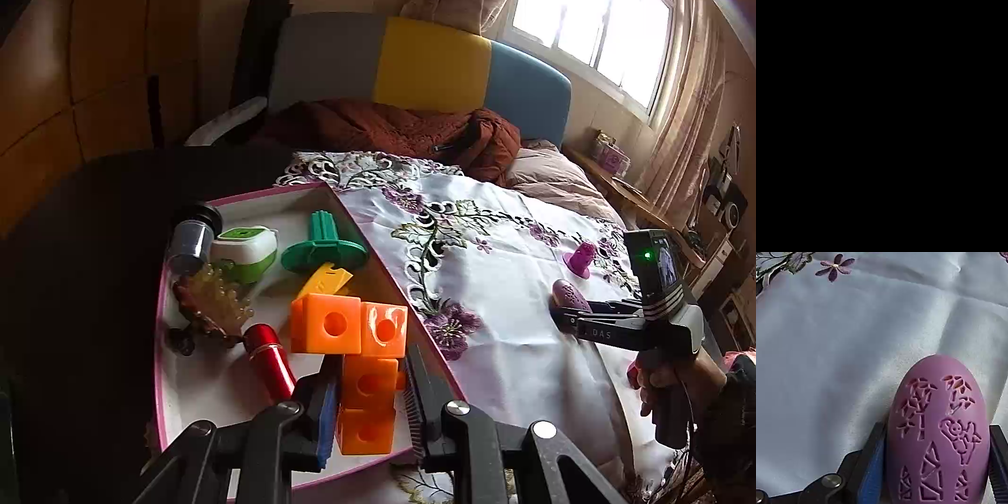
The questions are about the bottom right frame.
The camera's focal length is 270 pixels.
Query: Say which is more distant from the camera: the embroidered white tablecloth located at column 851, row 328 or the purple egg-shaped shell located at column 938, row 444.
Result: embroidered white tablecloth
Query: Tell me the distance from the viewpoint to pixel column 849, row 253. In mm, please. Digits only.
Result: 187
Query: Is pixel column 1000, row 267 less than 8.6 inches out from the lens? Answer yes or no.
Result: Yes.
